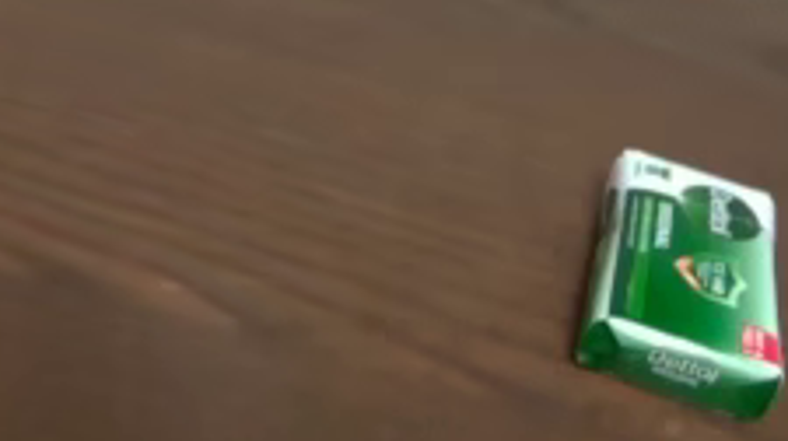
Q: Ignore everything else; how wide is the green packet?
1. 9.5 inches 2. 2.2 inches 3. 4.5 inches
A: 2. 2.2 inches
Q: Give me the range from the camera to the green packet.
1. 18.6 inches 2. 6.3 inches 3. 12.9 inches 4. 9.0 inches
A: 3. 12.9 inches
